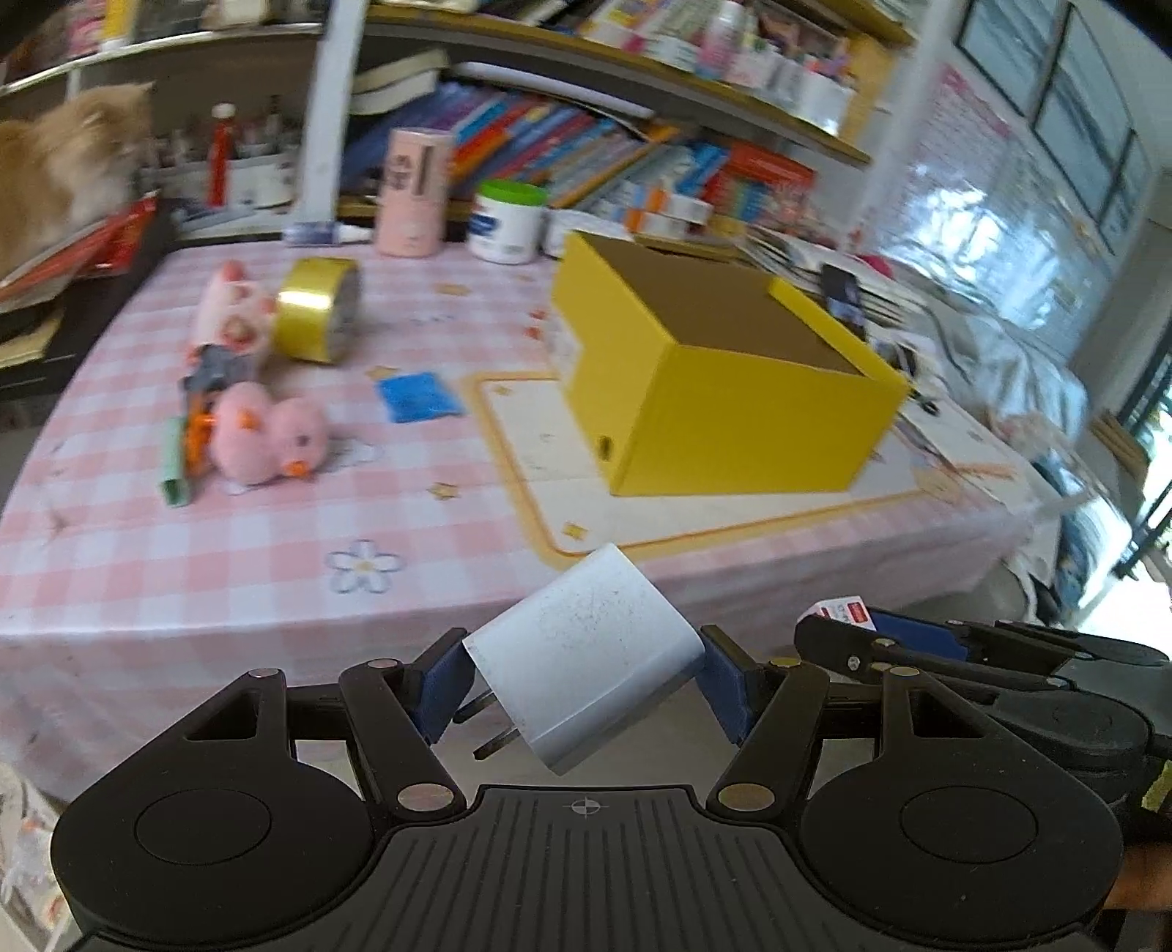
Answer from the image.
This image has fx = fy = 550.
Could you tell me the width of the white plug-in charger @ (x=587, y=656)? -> 46 mm.
